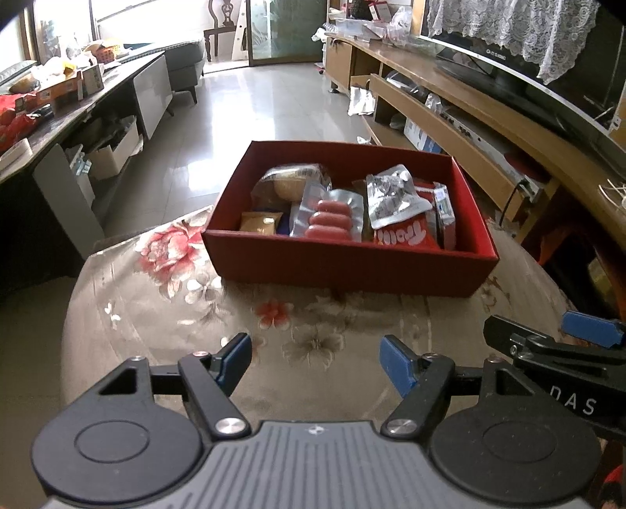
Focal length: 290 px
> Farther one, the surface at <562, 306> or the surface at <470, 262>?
the surface at <562, 306>
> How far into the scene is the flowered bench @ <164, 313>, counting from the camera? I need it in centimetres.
around 27.3 centimeters
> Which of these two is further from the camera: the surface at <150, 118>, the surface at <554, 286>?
the surface at <150, 118>
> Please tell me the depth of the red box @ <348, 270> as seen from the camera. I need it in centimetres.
around 27.1 centimeters
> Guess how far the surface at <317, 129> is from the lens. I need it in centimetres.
around 115.1 centimeters
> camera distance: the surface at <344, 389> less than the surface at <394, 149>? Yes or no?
yes
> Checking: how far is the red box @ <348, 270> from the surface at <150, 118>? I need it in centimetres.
around 111.1 centimeters
